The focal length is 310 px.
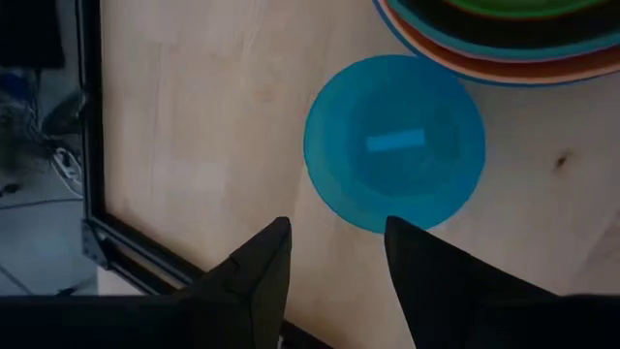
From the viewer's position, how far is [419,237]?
0.292ft

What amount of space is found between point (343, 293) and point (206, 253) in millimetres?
179

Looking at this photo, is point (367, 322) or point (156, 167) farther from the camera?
point (156, 167)

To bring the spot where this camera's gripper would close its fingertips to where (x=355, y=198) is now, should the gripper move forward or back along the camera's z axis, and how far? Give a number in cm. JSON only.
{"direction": "forward", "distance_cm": 14.7}

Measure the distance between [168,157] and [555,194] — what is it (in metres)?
0.38

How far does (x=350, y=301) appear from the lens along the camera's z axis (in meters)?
0.31

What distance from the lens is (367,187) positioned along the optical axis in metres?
0.26

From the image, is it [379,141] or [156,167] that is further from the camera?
[156,167]

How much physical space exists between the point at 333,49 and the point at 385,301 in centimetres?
22.7

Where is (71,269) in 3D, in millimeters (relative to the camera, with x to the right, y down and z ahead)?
(-1891, 715, 2429)

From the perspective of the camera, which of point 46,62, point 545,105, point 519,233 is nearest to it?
point 545,105

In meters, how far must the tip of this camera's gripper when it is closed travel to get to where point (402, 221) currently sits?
0.02

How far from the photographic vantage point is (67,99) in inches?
15.29

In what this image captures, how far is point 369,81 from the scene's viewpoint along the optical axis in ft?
0.81

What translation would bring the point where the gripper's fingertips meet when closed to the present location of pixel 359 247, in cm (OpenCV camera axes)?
(3.3, 4.5, 17.8)

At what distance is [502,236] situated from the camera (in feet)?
0.76

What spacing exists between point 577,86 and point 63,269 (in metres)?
3.25

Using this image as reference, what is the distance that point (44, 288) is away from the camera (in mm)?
2746

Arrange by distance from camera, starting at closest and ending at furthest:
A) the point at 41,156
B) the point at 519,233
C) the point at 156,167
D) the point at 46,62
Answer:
the point at 519,233 < the point at 156,167 < the point at 46,62 < the point at 41,156

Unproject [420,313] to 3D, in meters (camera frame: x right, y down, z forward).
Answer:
(0.028, 0.035, 0.081)

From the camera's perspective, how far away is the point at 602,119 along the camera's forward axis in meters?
0.19

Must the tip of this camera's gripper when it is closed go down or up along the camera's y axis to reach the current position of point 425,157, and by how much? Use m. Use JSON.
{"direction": "up", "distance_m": 0.034}

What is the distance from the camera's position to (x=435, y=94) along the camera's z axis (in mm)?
226

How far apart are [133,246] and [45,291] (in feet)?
10.75

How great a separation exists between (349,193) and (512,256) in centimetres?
13.0

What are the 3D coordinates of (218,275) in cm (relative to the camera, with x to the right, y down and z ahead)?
(-2.0, 2.0, 6.5)

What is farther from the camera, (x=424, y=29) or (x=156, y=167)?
(x=156, y=167)
